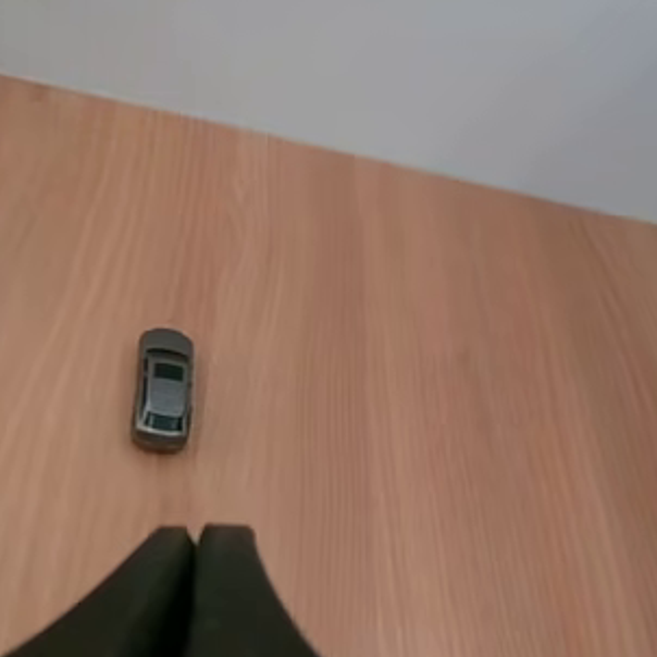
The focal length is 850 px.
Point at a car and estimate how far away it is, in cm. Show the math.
Position in the image: (164, 412)
Edges: (138, 390), (192, 390)
Apparent size = 192 − 138 = 54 px
Actual size ≈ 2.4 cm
Distance = focal length × actual size ÷ apparent size = 850 × 2.4 ÷ 54 = 37.8 cm
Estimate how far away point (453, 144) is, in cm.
58.0
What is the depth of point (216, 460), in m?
0.390
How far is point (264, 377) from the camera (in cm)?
43.1
